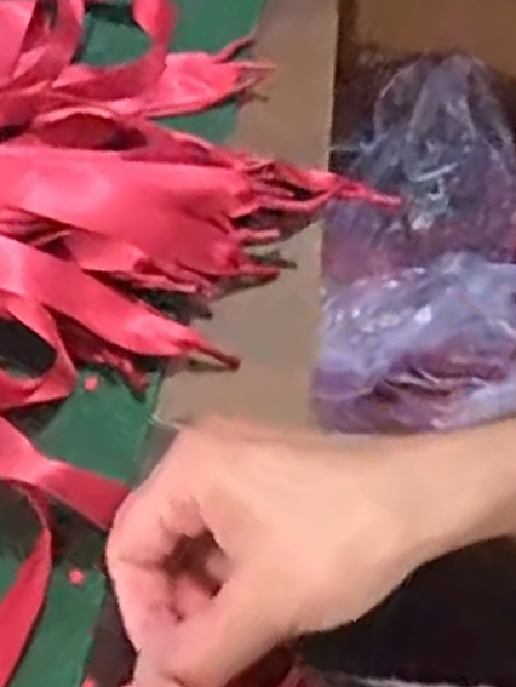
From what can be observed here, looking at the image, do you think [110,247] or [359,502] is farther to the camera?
[110,247]

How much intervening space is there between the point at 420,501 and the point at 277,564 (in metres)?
0.049

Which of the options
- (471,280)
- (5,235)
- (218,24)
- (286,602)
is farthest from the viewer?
(471,280)

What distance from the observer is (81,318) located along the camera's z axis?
0.395 m

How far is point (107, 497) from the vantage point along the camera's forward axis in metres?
0.370

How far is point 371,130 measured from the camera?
67.4 centimetres

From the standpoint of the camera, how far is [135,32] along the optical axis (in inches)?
19.12

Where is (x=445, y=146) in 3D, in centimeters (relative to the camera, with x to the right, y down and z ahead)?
(13.0, -13.8, 67.8)

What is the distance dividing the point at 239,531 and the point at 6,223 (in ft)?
0.538

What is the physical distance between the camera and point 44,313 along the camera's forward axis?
392mm

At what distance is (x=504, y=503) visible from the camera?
324 mm

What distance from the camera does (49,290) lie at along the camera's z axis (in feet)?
1.282

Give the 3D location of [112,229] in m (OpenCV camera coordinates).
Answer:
(-0.061, -0.048, 0.399)

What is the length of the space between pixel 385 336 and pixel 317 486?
1.217 feet

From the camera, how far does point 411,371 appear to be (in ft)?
2.230

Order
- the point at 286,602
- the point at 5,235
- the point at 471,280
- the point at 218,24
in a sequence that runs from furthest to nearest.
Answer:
the point at 471,280 > the point at 218,24 > the point at 5,235 > the point at 286,602

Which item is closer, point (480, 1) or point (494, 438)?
point (494, 438)

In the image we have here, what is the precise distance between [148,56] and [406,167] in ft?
0.861

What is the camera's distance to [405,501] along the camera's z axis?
1.039ft

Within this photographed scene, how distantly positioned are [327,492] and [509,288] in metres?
0.384

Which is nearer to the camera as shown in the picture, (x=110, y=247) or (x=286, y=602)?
(x=286, y=602)

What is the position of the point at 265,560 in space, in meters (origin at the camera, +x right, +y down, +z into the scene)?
(0.002, 0.068, 0.317)

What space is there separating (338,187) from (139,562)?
20.5 cm
